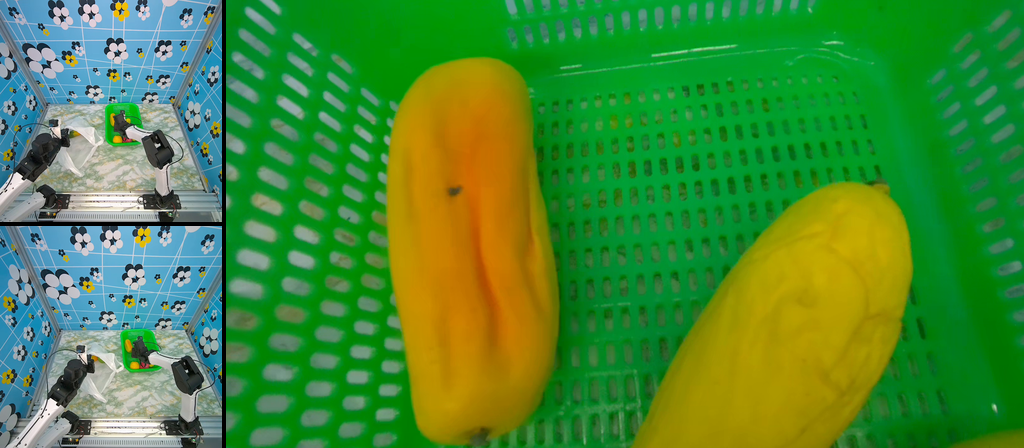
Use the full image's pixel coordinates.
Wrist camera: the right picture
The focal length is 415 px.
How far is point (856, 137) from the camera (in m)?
0.173
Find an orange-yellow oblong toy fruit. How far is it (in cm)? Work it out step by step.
Location: (469, 250)
Endpoints: (441, 64), (498, 435)
Span in pixels = √((498 − 441)² + (435 − 64)²) = 375 px
True span ≈ 11.9 cm
Depth = focal length × true span / span in pixels = 415 × 11.9 / 375 = 13.2 cm
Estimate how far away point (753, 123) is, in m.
0.180
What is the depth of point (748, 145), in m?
0.176
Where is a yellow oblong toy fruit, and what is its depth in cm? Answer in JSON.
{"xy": [766, 380], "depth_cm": 9.9}
